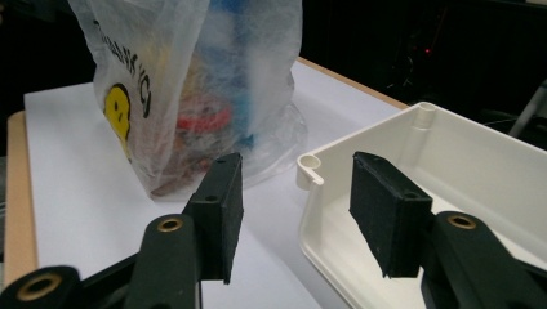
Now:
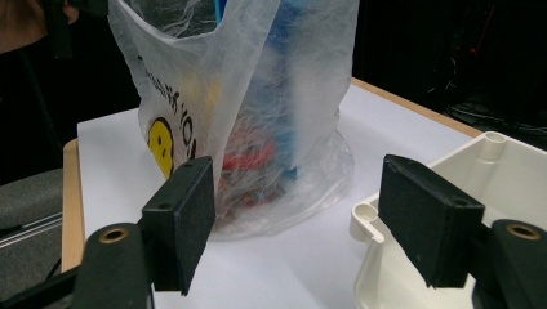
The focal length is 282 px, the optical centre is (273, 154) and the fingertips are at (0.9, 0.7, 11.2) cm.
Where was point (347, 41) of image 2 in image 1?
[294, 4]
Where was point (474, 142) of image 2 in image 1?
[409, 110]
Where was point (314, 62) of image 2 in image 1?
[264, 22]
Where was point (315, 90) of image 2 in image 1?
[266, 52]
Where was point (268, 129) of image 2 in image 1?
[223, 90]
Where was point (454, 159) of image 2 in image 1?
[392, 124]
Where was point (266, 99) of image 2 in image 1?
[219, 56]
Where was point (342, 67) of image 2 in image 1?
[291, 30]
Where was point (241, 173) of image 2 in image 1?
[197, 133]
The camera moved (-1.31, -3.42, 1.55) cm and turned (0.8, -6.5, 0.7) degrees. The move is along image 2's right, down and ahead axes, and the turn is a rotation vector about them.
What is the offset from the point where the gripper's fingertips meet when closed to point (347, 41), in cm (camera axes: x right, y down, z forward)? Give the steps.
Match in image 1: (294, 4)
Lens distortion: small
Without the rotation = (294, 4) rotated by (-0.8, 6.5, -0.7) degrees = (324, 6)
Shift in y = 6 - 41 = -35 px
Pixels from centre = 6 - 154 = -148 px
Depth = (focal length * move down - pixels from centre * move ahead) / shift = (282 * (-3.42) - (-148) * 1.55) / (-35) = (-964.44 - (-229.4)) / (-35) = -735.04 / (-35) = 21.0 cm
Right of the camera = (x - centre x) * depth / focal length = (347 - 273) * 21.0 / 282 = 5.5 cm
Down from the camera = (y - centre y) * depth / focal length = (41 - 154) * 21.0 / 282 = -8.4 cm
From the fingertips = (right, down, depth) - fingertips = (5.5, -8.4, 21.0) - (0.9, 0.7, 11.2) = (4.6, -9.1, 9.8) cm
Between the fingers? no
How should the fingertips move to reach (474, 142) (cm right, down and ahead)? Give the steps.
Match in image 1: (409, 110)
Lens distortion: small
Without the rotation = (409, 110) rotated by (-0.8, 6.5, -0.7) degrees = (450, 109)
Shift in y = 109 - 142 = -33 px
Pixels from centre = 109 - 154 = -45 px
Depth = (focal length * move down - pixels from centre * move ahead) / shift = (282 * (-3.42) - (-45) * 1.55) / (-33) = (-964.44 - (-69.75)) / (-33) = -894.69 / (-33) = 27.1 cm
Right of the camera ~ 19.6 cm
Down from the camera ~ -1.2 cm
From the fingertips = (right, down, depth) - fingertips = (19.6, -1.2, 27.1) - (0.9, 0.7, 11.2) = (18.7, -1.9, 15.9) cm
Between the fingers? no
